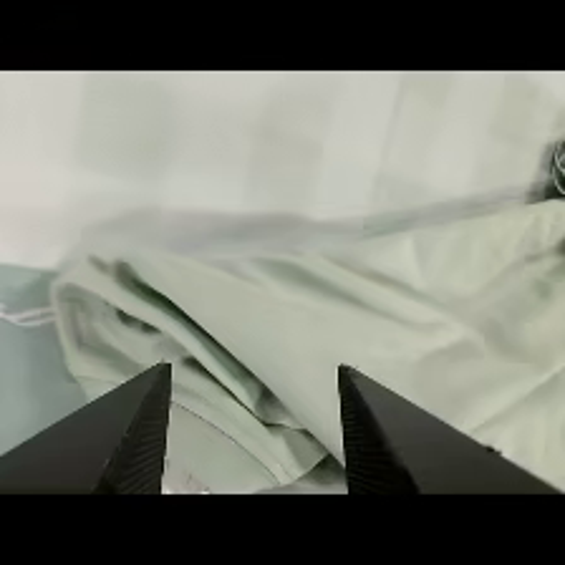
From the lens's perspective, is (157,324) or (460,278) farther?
(460,278)

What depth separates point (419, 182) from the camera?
1.126 feet

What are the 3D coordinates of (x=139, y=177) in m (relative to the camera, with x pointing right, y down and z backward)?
(-0.051, -0.047, -0.251)

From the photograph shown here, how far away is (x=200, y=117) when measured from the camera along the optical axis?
0.845 ft

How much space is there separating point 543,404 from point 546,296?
9.4cm

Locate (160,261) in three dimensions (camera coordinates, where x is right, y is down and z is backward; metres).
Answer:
(-0.045, -0.014, -0.265)

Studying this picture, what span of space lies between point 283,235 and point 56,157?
0.116 metres

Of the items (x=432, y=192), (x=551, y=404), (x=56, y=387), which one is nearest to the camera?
(x=56, y=387)

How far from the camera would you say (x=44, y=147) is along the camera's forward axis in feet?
0.741

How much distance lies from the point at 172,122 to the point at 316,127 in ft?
0.250

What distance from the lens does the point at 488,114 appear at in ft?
1.180

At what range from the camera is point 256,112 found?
27.2 centimetres

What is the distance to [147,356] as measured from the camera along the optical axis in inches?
10.64

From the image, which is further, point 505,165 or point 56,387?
point 505,165

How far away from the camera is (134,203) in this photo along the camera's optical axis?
0.252m

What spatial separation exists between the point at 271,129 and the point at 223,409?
5.41 inches

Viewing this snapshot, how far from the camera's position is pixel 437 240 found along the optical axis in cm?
36.3

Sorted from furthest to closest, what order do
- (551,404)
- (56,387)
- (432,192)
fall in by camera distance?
(551,404)
(432,192)
(56,387)

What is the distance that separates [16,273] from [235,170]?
104 millimetres

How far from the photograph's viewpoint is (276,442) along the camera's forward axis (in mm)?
320

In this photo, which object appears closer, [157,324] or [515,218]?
[157,324]

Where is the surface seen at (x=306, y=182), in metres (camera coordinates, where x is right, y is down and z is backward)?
(0.021, -0.054, -0.299)

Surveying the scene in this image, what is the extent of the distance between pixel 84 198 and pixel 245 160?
76 millimetres
